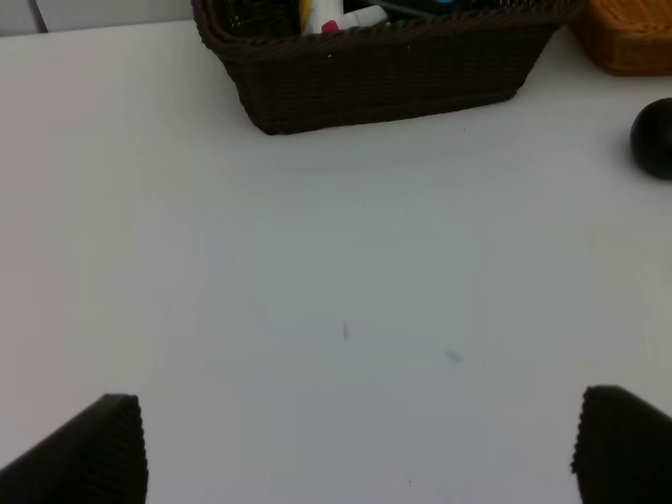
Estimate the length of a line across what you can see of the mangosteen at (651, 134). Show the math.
True span: about 5.6 cm
Endpoints: (651, 103), (651, 174)
Span in pixels = 174 - 103 = 71 px
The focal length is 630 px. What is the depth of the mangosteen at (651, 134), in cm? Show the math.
Depth = focal length * true span / span in pixels = 630 * 5.6 / 71 = 49.7 cm
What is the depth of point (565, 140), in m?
0.551
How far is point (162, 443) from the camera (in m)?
0.379
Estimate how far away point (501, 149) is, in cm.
54.1
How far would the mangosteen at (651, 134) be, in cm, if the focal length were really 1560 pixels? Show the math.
Depth = focal length * true span / span in pixels = 1560 * 5.6 / 71 = 123.0 cm
